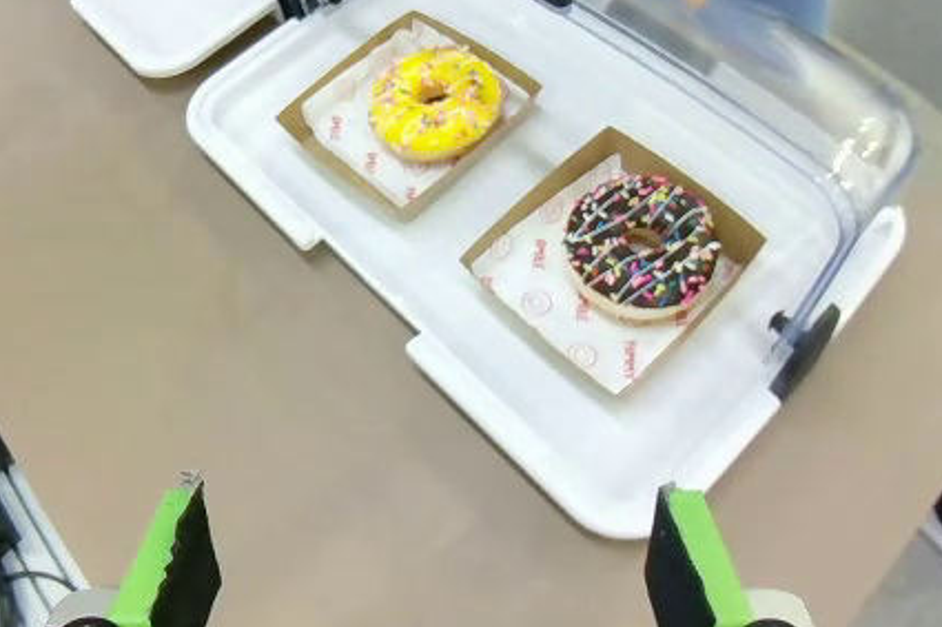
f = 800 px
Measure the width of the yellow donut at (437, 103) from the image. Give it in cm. 9
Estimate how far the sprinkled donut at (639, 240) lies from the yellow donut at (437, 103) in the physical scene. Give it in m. 0.17
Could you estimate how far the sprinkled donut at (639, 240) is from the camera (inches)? 18
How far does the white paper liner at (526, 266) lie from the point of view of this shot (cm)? 50
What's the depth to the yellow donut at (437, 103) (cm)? 54
